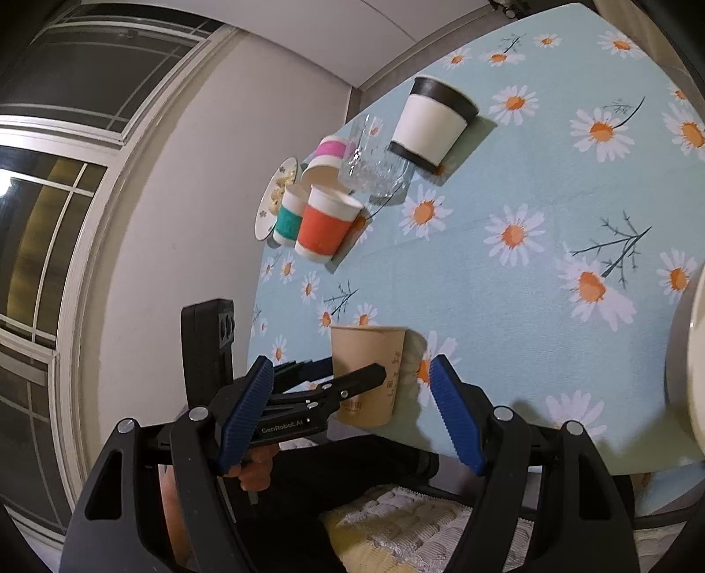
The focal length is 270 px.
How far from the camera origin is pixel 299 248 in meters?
0.353

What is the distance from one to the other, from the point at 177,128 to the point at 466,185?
1.025 meters

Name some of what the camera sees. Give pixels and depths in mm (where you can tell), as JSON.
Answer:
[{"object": "floral ceramic snack bowl", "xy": [276, 199]}, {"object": "pink-banded cup", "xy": [331, 148], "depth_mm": 359}]

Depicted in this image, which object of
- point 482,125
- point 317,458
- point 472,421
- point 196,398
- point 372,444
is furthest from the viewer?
point 372,444

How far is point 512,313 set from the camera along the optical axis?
6.80 inches

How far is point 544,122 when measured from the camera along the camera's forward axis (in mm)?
159

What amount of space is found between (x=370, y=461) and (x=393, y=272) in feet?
1.391

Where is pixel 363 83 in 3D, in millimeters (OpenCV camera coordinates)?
(90, -1271, 1274)

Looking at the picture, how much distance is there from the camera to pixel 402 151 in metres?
0.232

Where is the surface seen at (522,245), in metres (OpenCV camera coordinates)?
(0.133, -0.037, 0.174)

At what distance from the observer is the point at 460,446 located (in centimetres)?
7.6

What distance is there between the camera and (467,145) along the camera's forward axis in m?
0.230

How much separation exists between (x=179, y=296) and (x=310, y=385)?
0.598 m

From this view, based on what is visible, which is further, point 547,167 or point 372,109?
point 372,109

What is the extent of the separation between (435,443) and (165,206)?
927 mm

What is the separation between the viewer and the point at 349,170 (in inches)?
11.35

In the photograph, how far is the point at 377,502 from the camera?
1.321 feet

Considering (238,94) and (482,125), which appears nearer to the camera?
(482,125)
